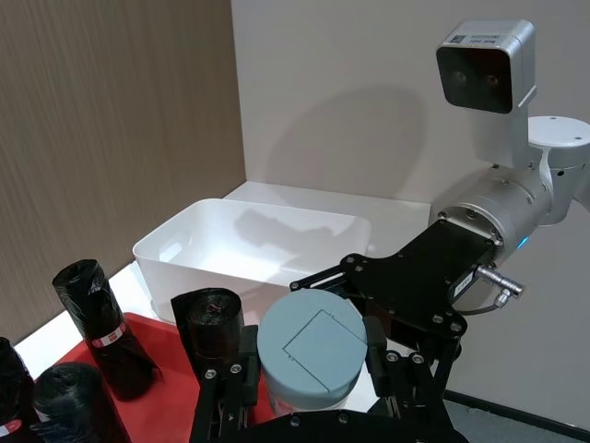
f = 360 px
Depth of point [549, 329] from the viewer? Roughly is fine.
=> 909 mm
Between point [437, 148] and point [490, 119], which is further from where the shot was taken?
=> point [437, 148]
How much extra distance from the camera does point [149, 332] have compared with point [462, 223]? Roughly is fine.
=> 156 mm
